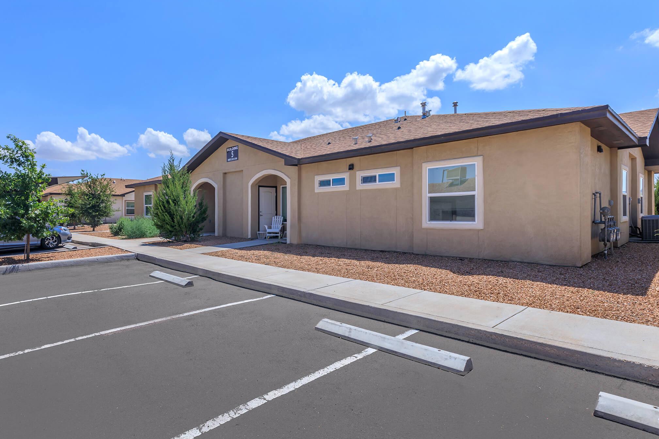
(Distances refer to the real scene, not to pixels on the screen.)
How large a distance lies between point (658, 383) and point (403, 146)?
8.64 meters

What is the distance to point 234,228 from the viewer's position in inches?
726

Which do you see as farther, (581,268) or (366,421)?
(581,268)

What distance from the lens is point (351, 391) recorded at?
3664mm

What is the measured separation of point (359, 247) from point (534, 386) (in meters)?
9.52

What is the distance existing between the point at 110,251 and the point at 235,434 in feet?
42.4

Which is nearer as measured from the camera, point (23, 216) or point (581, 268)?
point (581, 268)

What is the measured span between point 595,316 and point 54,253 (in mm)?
15755

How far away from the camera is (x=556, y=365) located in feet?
14.3

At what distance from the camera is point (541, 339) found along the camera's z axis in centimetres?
470

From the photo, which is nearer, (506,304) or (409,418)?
(409,418)

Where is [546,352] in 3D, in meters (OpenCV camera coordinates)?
(2.49, 1.54, 4.53)

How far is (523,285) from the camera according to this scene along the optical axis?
7.57 metres

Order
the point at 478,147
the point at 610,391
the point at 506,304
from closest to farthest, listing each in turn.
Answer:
the point at 610,391
the point at 506,304
the point at 478,147

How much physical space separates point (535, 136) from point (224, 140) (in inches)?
536

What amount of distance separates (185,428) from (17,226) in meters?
11.6

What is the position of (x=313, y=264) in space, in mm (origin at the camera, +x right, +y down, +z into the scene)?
(-444, 1229, 10440)

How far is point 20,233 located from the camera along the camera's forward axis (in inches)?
437

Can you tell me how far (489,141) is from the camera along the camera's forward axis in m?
10.3

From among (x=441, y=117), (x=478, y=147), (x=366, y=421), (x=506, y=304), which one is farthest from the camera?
(x=441, y=117)

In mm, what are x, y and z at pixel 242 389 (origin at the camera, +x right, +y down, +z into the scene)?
(-847, 1659, 3643)

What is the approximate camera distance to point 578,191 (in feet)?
29.6

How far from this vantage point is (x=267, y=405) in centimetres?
337
